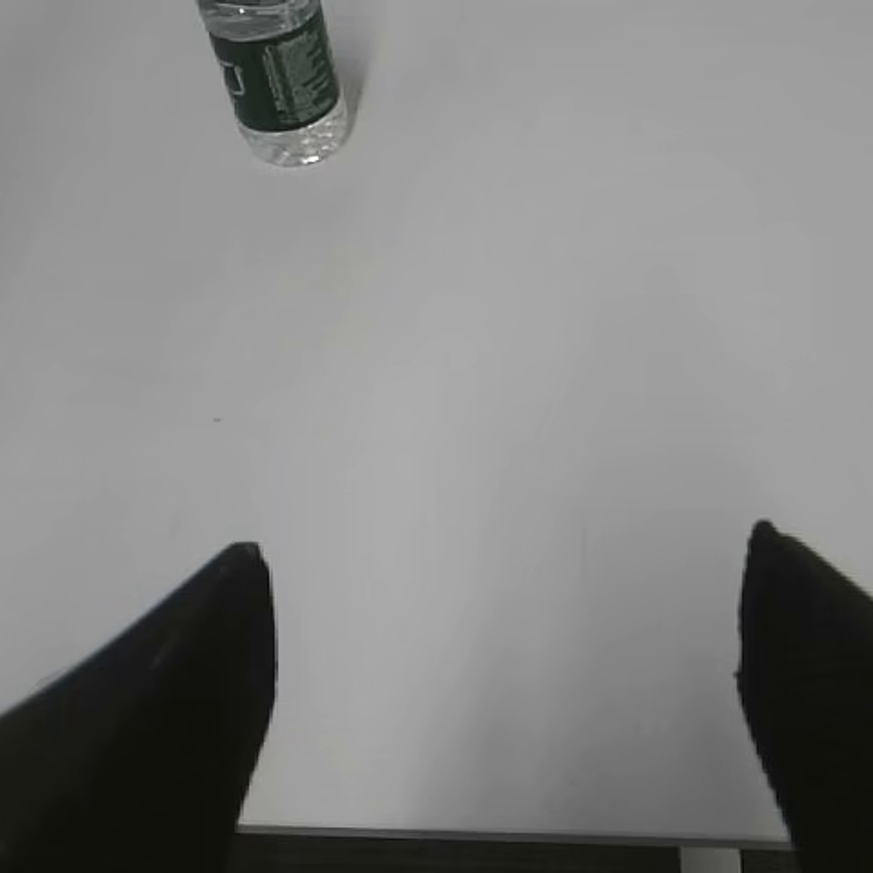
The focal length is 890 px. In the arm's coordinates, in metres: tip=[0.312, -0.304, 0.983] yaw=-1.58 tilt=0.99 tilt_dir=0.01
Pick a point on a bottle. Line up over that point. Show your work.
Bottle: at (270, 44)
Where the gripper would land: (516, 821)
Error right in the image ≈ -0.114 m
Error up in the image ≈ 0.341 m
Image right, in the arm's axes = (cos(yaw), sin(yaw)) = (cos(-1.58), sin(-1.58)) = (-0.009, -1.000)
Image up, in the arm's axes = (-sin(yaw), cos(yaw)) = (1.000, -0.009)
Move = error right × image right + error up × image up = -0.114 × (-0.009, -1.000) + 0.341 × (1.000, -0.009) = (0.342, 0.111) m
Target = tip + move = (0.312, -0.304) + (0.342, 0.111) = (0.654, -0.193) m
Distance to move = √(0.342² + 0.111²) = 0.360 m
Lined up already (within 0.02 m)? 0.360 ≥ 0.02, so no
